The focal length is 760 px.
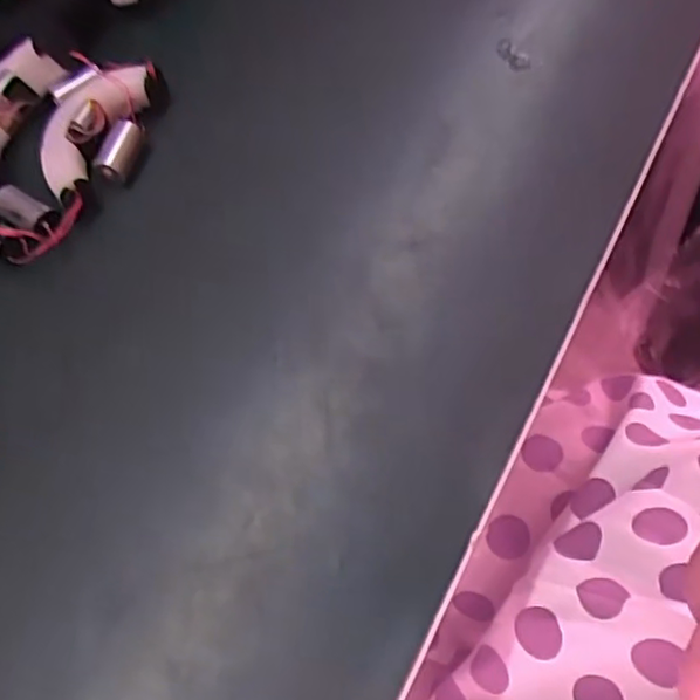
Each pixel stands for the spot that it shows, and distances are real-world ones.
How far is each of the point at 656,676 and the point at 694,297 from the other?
2.256 feet

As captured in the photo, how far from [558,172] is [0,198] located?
1.042ft

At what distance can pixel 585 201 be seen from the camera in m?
0.466

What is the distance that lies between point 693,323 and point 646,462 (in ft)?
2.007

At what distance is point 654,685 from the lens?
276 mm

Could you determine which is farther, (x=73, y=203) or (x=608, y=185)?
(x=608, y=185)

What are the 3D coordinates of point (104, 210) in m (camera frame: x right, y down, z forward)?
(-0.086, -0.049, 0.270)

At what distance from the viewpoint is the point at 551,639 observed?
0.976 ft

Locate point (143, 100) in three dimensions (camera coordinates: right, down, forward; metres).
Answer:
(-0.072, -0.088, 0.269)

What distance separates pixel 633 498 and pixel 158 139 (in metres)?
0.244

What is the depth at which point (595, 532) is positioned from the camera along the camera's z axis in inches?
12.42

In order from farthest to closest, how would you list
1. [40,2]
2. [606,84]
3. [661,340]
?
[661,340]
[606,84]
[40,2]

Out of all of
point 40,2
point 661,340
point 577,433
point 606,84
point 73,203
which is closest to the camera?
point 73,203

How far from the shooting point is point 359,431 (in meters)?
0.435

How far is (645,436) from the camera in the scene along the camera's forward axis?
0.353m

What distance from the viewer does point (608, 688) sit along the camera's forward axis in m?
0.287

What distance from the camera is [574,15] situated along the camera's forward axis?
392mm

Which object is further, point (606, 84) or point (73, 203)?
point (606, 84)

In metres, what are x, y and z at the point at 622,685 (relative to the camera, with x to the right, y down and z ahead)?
(0.104, 0.128, 0.284)

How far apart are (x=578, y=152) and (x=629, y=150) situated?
0.031 metres

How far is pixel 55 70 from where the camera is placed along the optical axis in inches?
10.53

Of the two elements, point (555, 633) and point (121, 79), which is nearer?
point (121, 79)

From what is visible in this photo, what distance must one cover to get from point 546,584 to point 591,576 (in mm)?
19
